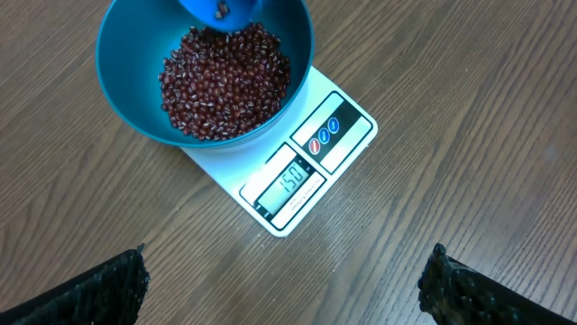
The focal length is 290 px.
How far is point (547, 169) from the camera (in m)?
0.296
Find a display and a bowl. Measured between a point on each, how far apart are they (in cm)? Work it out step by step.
Display: at (285, 185), depth: about 28.2 cm
Bowl: at (145, 26), depth: about 25.9 cm
Difference across the image: about 19.0 cm
Depth difference = 28.2 - 25.9 = 2.3 cm
Total distance = sqrt(difference across the image^2 + depth difference^2) = sqrt(19.0^2 + 2.3^2) = 19.1 cm
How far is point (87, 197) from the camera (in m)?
0.302
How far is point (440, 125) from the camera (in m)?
0.308
